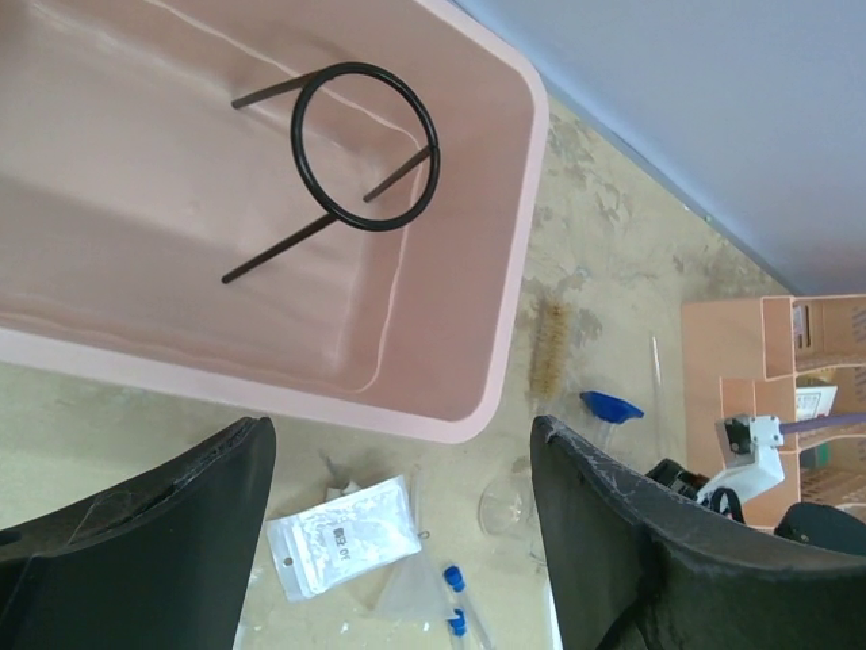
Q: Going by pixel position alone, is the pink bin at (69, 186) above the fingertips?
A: Yes
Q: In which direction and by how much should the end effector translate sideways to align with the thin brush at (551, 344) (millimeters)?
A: Right 116 millimeters
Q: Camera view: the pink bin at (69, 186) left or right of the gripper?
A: Left
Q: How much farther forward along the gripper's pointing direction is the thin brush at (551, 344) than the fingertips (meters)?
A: 0.261 meters
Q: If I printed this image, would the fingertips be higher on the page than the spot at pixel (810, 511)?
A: Yes
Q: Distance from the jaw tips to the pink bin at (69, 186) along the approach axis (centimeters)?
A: 19.1 centimeters
